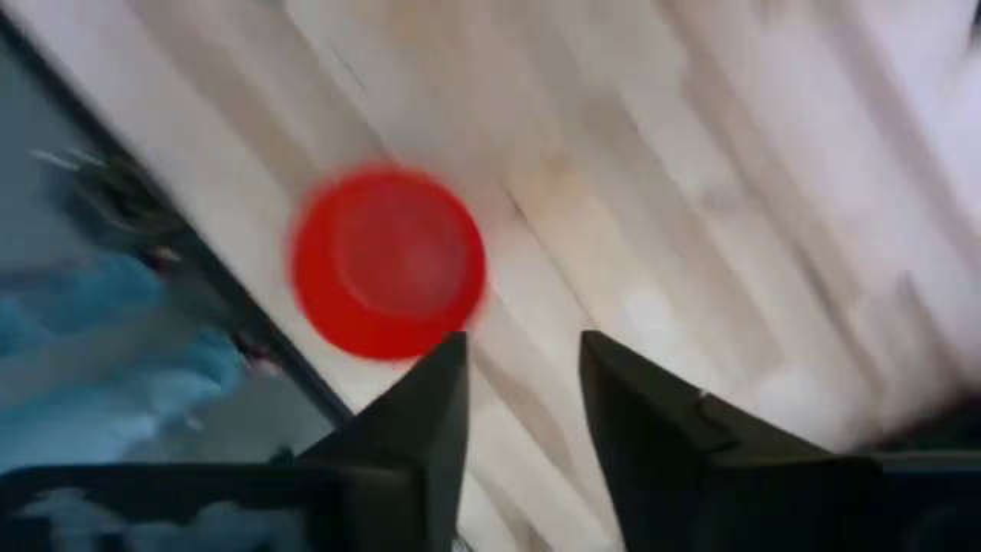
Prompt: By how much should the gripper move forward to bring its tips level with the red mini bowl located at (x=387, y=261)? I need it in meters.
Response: 0.22

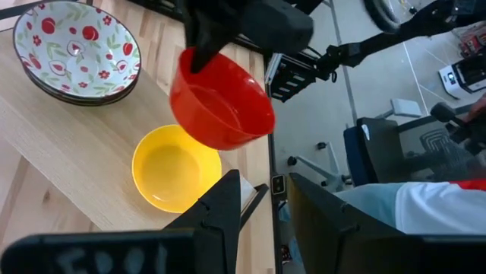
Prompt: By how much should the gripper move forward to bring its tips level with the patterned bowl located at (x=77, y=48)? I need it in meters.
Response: 0.23

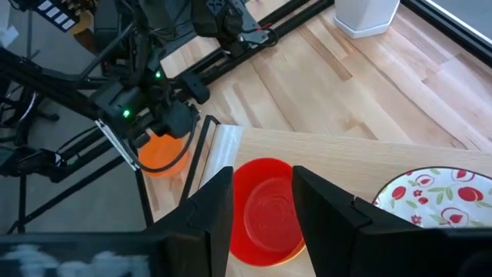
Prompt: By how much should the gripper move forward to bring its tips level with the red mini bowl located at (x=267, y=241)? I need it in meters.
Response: 0.15

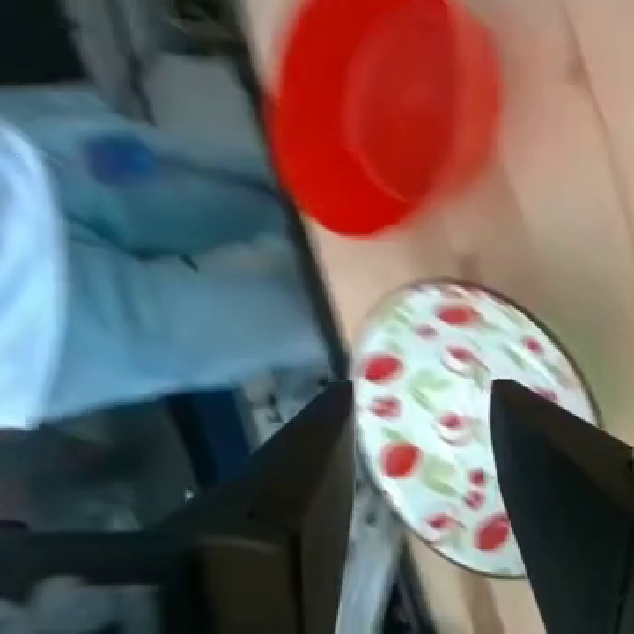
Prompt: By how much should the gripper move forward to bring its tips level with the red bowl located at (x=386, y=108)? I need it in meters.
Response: 0.21

